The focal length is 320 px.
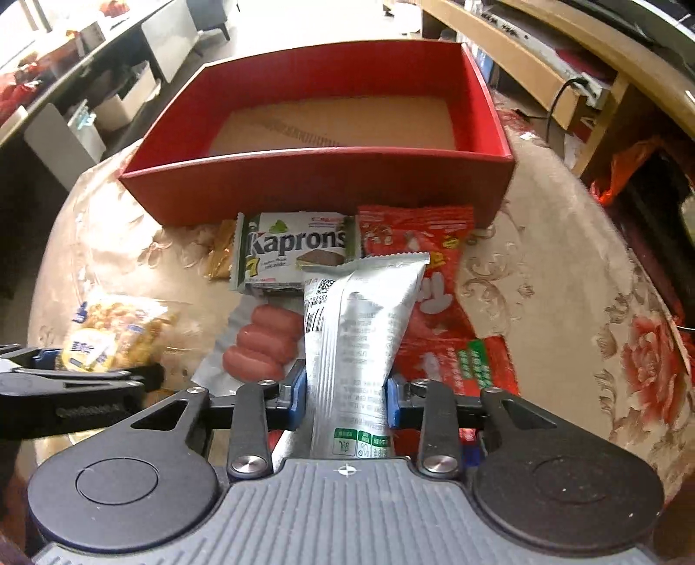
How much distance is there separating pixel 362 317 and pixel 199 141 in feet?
0.91

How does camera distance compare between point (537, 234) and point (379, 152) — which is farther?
point (537, 234)

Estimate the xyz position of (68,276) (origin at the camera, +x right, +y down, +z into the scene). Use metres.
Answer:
(-0.295, -0.019, 0.250)

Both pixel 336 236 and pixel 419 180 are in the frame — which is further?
pixel 336 236

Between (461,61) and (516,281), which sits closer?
(516,281)

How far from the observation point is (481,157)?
156 millimetres

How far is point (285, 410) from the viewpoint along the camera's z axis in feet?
0.30

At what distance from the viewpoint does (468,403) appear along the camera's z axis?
85 mm

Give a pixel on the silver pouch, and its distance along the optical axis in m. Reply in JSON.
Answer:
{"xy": [356, 343], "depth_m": 0.125}

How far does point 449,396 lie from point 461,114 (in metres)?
0.27

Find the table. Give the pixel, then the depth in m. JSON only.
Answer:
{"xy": [556, 269], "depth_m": 0.196}

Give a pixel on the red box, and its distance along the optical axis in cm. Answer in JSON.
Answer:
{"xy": [330, 191], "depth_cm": 19.5}

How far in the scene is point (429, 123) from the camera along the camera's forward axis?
0.868 feet

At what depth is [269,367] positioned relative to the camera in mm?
177

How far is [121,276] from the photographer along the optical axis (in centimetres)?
23.8

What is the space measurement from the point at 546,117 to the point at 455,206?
0.54m

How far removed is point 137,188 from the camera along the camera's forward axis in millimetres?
203

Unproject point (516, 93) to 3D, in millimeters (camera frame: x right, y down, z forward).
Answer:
(359, -425, 522)

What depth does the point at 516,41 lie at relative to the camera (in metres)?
0.31

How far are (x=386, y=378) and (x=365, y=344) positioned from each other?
0.62 inches
